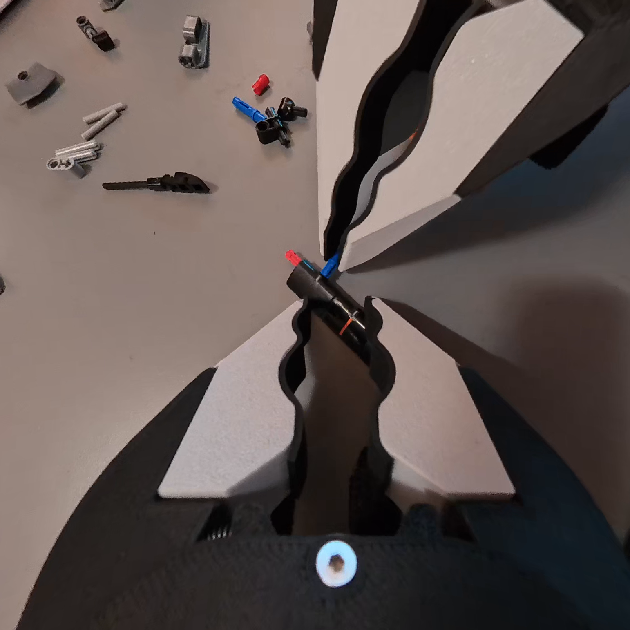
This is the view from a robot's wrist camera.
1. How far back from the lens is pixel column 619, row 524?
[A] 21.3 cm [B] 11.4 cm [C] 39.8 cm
B
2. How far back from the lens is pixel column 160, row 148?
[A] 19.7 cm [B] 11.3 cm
A
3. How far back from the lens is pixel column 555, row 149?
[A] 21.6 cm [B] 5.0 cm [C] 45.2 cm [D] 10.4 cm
D
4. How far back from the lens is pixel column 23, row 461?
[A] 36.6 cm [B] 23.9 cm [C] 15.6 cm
C
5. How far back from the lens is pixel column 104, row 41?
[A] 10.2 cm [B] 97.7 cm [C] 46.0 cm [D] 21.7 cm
D
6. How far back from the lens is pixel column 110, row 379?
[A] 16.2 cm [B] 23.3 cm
A
